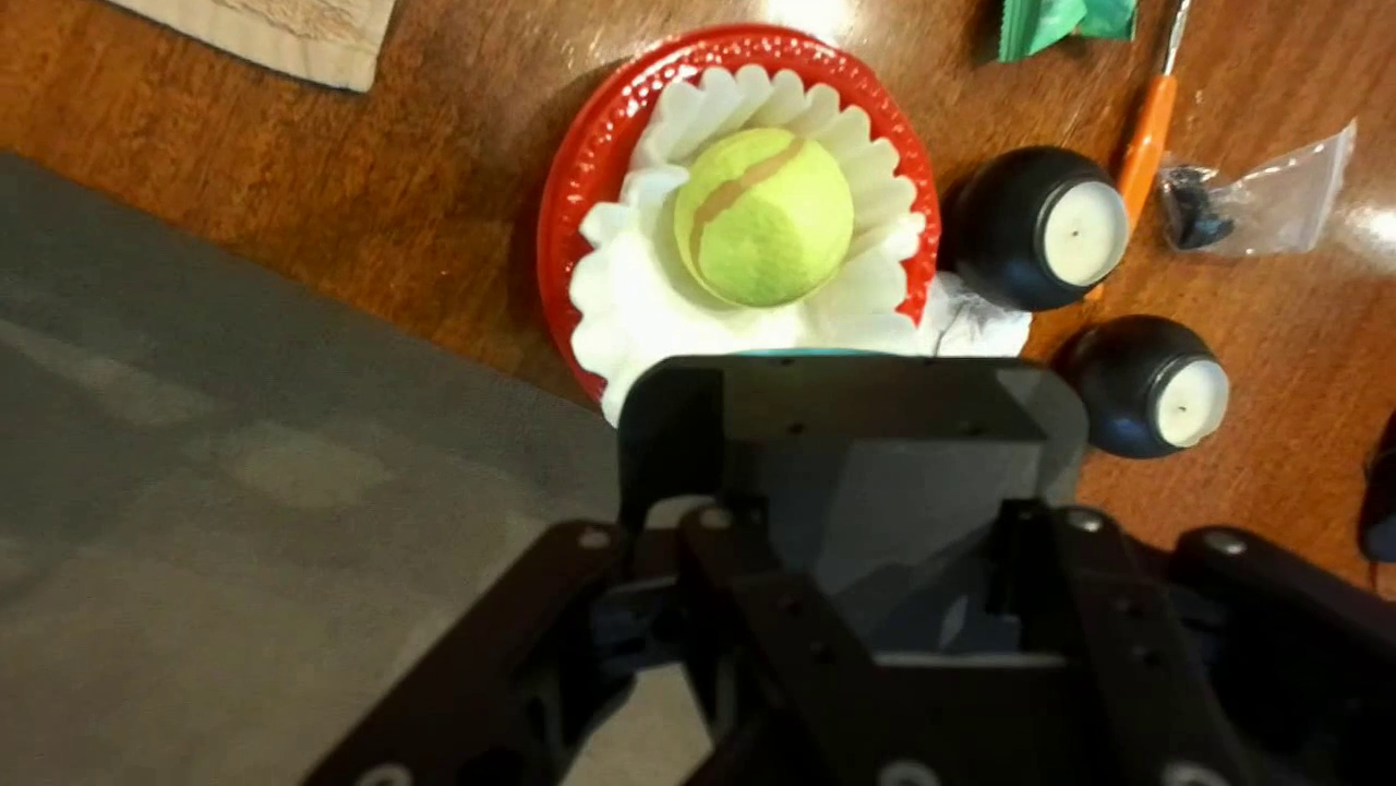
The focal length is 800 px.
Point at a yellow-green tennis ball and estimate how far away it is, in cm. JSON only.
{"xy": [763, 205], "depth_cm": 24.0}
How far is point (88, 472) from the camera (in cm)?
92.3
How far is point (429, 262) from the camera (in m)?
0.28
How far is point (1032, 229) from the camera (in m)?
0.30
